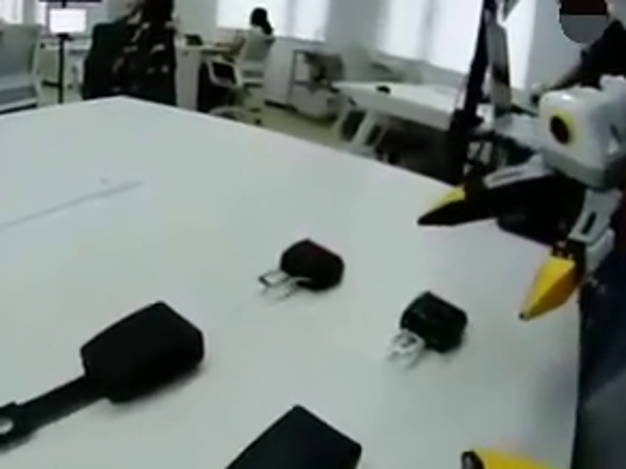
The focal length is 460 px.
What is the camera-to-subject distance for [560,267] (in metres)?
0.271

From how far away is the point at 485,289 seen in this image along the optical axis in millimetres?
483

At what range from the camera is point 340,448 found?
225 millimetres

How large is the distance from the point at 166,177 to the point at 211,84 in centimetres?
350.0

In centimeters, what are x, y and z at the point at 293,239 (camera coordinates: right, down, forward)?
(-2.2, 0.6, 51.3)

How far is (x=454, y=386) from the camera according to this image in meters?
0.332

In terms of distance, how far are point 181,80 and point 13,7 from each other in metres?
2.956

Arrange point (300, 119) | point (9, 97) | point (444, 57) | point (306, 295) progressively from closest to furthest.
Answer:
point (306, 295)
point (9, 97)
point (444, 57)
point (300, 119)

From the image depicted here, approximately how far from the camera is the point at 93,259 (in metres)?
0.398

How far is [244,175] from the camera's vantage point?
27.04 inches

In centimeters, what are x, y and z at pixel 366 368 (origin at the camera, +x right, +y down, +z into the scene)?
(4.3, 10.1, 33.5)

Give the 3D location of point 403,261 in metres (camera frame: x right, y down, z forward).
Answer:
(0.103, 0.030, 0.511)

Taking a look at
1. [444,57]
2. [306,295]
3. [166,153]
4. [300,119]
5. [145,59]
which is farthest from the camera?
[300,119]

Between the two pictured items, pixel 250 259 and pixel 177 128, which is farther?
pixel 177 128

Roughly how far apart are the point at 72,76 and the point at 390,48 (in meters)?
2.813

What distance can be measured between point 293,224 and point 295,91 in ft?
13.772

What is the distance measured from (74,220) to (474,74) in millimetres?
938

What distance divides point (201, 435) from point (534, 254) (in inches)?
20.84

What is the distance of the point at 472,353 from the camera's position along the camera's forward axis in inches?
14.76

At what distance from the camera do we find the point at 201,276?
410mm

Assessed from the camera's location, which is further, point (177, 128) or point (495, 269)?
point (177, 128)

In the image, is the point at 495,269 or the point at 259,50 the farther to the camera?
the point at 259,50

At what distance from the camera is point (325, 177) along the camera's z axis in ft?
2.438
